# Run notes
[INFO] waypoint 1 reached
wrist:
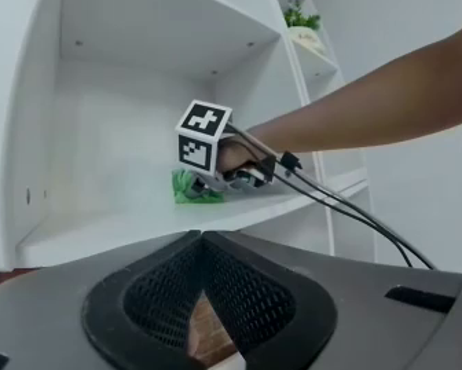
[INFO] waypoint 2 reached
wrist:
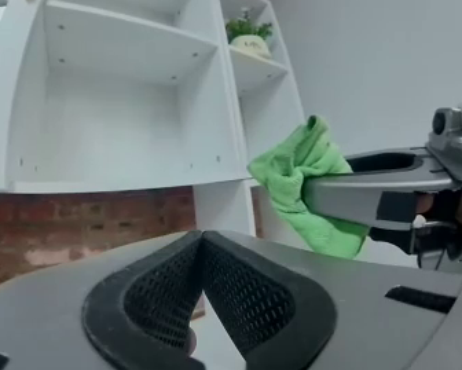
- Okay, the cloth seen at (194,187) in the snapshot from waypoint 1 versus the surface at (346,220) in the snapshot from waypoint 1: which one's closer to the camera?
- The cloth seen at (194,187) in the snapshot from waypoint 1 is closer to the camera.
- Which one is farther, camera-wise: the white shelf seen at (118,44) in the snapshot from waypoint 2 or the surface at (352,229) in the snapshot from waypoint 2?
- The white shelf seen at (118,44) in the snapshot from waypoint 2, by depth.
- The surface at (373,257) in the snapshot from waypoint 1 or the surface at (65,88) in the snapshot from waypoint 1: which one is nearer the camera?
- It looks like the surface at (65,88) in the snapshot from waypoint 1 is nearer.
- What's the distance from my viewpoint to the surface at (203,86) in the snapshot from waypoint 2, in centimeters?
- Depth: 48.5 cm.
